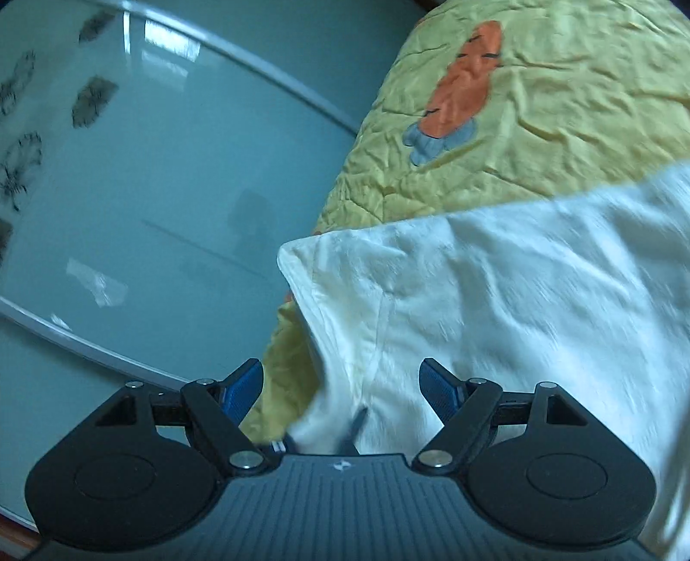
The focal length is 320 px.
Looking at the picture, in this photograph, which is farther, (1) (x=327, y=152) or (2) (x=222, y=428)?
(1) (x=327, y=152)

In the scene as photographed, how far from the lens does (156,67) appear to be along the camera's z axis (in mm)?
502

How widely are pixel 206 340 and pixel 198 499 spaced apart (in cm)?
64.4

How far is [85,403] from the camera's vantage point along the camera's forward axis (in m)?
0.522

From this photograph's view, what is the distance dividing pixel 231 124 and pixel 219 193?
15.9 cm

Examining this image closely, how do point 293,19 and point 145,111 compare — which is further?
point 293,19

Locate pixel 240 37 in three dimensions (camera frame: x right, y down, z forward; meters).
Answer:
(-0.253, -0.625, 0.589)

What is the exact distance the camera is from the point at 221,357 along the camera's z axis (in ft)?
2.130

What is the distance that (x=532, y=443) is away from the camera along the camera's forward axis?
0.183 ft

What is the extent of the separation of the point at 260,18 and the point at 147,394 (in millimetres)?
928

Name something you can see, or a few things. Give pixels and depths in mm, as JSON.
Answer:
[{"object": "yellow cloth", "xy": [539, 108], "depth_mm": 191}]

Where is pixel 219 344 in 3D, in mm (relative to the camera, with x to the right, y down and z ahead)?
(-261, 113, 644)

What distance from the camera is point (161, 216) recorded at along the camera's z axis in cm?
56.0

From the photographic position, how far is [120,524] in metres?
0.033

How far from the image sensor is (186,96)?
548mm

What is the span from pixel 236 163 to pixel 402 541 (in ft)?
2.300

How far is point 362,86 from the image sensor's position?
2.514ft
